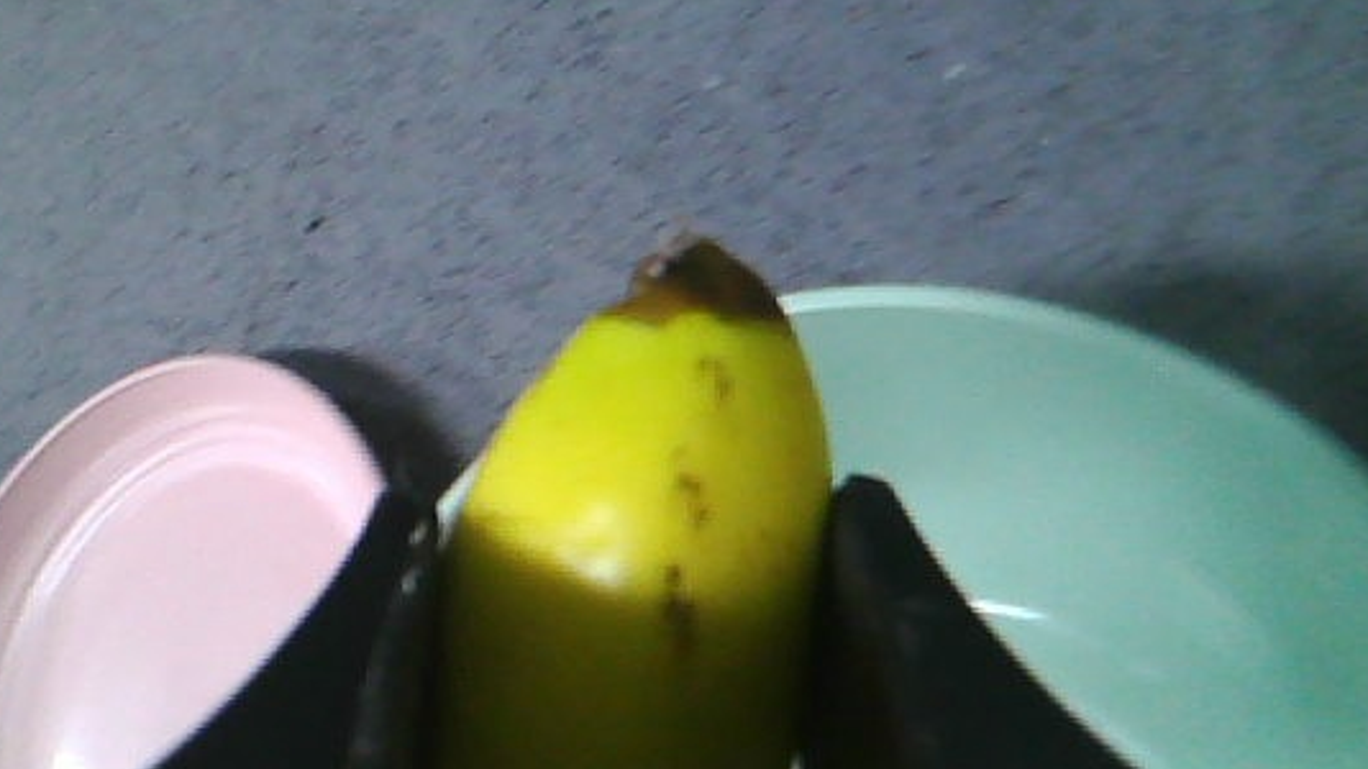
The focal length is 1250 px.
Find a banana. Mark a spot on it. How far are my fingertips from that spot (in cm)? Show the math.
Where the fingertips would meet: pixel (594, 570), depth ≈ 11.7 cm
Banana: pixel (636, 537), depth ≈ 9.0 cm
Ahead = object depth - fingertip depth = 9.0 - 11.7 = -2.7 cm
Right of the fingertips ≈ 0.3 cm
Down from the fingertips ≈ -1.0 cm
Total distance = √(ahead² + right² + down²) = √((-2.7)² + 0.3² + (-1.0)²) = 2.9 cm
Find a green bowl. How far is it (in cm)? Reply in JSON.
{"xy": [1159, 537], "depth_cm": 20.7}
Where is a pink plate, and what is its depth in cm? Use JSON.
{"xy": [157, 544], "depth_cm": 39.0}
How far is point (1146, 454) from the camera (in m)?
0.193
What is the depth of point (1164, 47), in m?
0.290
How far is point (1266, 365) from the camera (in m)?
0.257
